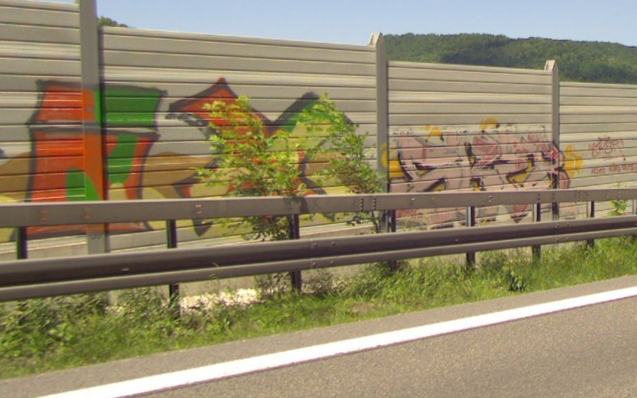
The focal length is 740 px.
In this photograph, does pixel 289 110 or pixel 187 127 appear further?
pixel 289 110

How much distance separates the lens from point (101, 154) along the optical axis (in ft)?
28.3

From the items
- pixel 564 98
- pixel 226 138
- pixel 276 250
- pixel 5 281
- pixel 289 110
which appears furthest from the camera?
pixel 564 98

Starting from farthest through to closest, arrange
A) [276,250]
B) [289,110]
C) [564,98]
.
[564,98] > [289,110] > [276,250]

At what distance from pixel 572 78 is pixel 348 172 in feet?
21.1

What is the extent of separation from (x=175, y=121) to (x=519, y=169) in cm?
616

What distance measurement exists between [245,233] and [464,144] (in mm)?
4667

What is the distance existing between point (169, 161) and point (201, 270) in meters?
2.36

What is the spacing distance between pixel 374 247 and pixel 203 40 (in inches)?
127

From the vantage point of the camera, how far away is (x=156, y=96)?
8.89 m

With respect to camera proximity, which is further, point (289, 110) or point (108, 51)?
point (289, 110)

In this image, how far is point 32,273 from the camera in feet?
21.0

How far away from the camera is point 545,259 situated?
967 centimetres

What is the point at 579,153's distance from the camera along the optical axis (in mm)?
13336

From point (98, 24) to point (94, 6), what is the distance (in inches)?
7.7

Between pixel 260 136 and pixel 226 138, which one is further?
pixel 260 136

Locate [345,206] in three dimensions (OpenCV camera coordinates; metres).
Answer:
(0.32, 0.07, 8.15)

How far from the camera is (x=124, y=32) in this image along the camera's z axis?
8.61m

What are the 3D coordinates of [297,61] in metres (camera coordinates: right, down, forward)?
(-0.26, -1.77, 9.87)

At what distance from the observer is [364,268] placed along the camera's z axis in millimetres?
8311

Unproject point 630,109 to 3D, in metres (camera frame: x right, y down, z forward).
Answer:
(6.33, -1.74, 14.17)

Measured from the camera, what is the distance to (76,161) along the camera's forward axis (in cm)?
850

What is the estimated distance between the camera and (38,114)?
8.25 metres
